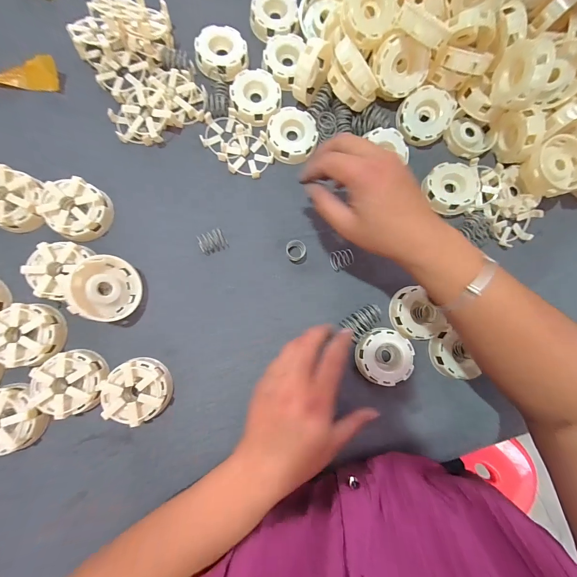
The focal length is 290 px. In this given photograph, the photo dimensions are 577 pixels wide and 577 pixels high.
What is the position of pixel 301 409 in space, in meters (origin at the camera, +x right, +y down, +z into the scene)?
(0.012, 0.107, 0.255)

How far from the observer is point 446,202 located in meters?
0.36

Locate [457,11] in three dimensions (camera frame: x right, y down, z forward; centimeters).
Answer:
(20.0, -32.7, 34.0)

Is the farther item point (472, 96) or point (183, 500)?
point (472, 96)

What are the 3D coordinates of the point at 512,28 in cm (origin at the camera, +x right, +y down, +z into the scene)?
(26.7, -30.9, 34.3)

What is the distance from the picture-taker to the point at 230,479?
0.839 feet

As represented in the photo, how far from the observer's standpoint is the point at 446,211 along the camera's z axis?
0.37m

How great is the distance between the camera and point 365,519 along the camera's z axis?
22.7cm

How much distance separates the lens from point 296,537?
0.759 ft

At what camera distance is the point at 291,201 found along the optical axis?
37.2 cm

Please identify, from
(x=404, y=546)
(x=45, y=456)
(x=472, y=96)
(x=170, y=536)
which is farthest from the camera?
(x=472, y=96)

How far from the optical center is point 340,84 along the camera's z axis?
13.67 inches

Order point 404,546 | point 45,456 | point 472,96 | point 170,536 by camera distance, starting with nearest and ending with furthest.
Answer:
point 404,546 → point 170,536 → point 45,456 → point 472,96

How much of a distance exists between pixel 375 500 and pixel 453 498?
79mm

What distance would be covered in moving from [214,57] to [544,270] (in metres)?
0.53

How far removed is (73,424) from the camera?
12.51 inches

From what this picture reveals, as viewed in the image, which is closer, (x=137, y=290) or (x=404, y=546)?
(x=404, y=546)

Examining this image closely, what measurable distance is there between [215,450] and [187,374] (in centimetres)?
8.8

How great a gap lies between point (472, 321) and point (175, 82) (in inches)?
16.74

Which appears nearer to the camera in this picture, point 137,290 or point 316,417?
point 316,417

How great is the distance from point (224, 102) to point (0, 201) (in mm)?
275

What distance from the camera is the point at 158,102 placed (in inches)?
13.83

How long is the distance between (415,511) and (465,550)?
0.137 feet
